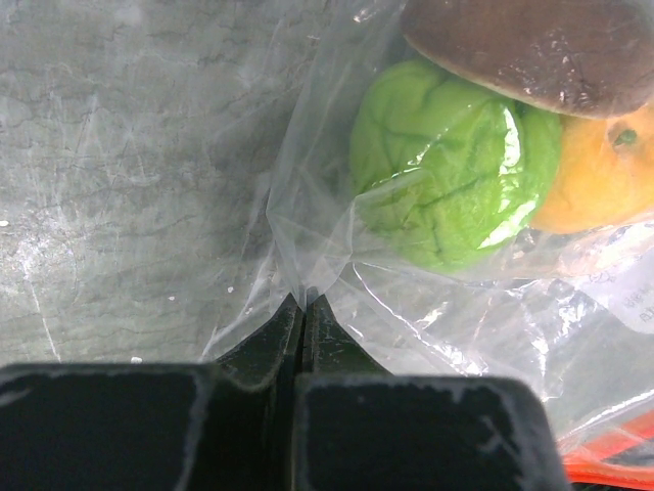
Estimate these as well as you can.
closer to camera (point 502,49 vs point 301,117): point 502,49
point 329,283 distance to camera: 172 millimeters
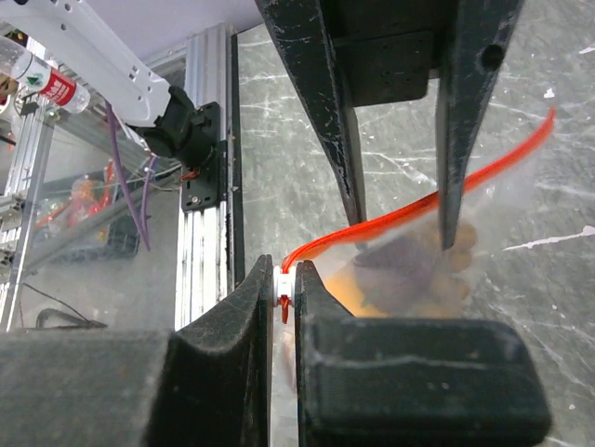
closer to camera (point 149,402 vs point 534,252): point 149,402
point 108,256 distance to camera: 660 millimeters
